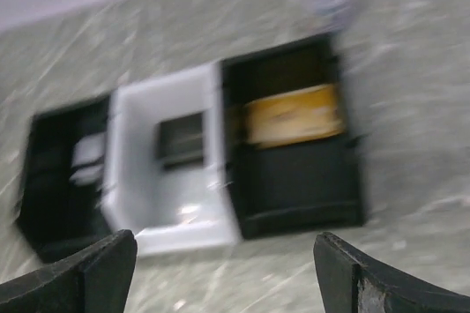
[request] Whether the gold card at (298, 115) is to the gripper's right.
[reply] Yes
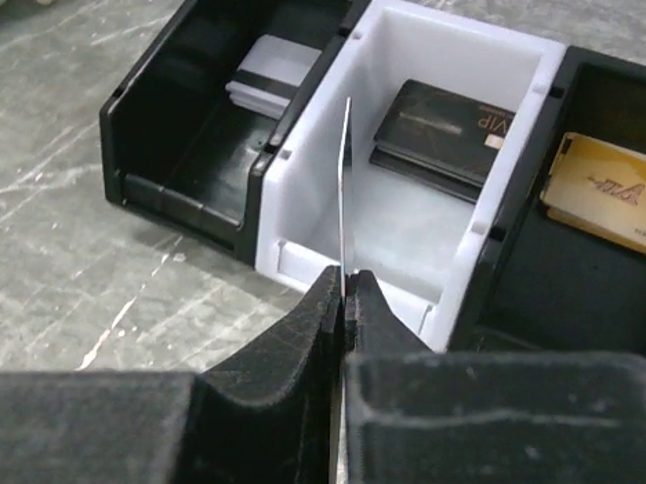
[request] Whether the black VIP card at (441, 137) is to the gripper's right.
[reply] Yes
